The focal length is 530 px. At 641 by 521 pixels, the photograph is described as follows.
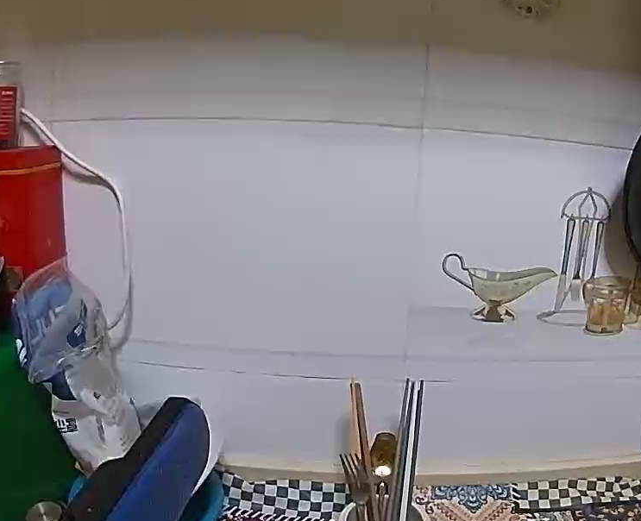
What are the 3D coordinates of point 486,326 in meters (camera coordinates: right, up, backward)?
(0.191, -0.078, -0.594)

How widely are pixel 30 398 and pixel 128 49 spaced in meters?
0.381

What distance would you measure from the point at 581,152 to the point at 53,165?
60.7cm

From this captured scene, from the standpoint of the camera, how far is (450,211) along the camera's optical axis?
56.2 cm

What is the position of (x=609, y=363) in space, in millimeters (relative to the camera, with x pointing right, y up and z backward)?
(362, -135, -594)

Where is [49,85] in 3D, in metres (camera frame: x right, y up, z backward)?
(-0.338, 0.204, -0.561)

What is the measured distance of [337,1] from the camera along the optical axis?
0.512 metres

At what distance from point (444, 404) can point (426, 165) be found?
0.957 feet

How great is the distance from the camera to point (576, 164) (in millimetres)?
534

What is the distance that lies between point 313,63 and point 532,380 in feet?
1.492

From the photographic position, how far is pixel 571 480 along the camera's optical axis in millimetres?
622

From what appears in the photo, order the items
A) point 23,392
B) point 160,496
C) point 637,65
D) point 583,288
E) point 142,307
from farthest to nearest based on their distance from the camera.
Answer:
point 142,307 > point 583,288 > point 637,65 > point 23,392 > point 160,496

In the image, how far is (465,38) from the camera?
51.0 cm

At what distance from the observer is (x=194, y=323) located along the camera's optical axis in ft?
2.042

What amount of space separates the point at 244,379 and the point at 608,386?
18.33 inches

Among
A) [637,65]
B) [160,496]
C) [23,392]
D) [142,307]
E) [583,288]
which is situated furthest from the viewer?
[142,307]

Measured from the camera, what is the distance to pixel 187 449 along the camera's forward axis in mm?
110

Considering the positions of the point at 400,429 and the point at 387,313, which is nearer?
the point at 400,429

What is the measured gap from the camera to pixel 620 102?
0.509 m

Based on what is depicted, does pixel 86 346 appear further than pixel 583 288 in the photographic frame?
No

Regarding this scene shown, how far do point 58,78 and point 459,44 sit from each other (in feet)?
1.532

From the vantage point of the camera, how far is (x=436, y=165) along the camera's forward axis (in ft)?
1.804

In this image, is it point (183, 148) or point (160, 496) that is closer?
point (160, 496)
